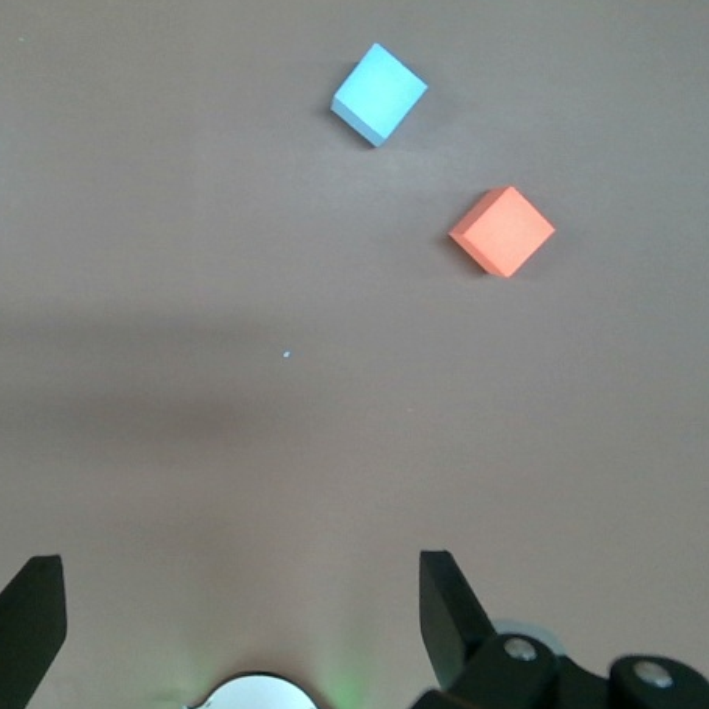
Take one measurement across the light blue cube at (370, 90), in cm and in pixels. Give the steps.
Actual span ≈ 6.0 cm
Opposite edges: (351, 74), (403, 116)
Apparent span = √((403 - 351)² + (116 - 74)²) = 67 px
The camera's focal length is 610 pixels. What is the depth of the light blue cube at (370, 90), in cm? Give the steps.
Depth = focal length × actual span / apparent span = 610 × 6.0 / 67 = 54.6 cm
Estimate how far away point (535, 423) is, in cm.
64.9
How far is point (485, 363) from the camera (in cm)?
63.9
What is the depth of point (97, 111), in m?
0.605
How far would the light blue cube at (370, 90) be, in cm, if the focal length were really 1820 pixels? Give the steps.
Depth = focal length × actual span / apparent span = 1820 × 6.0 / 67 = 163.0 cm
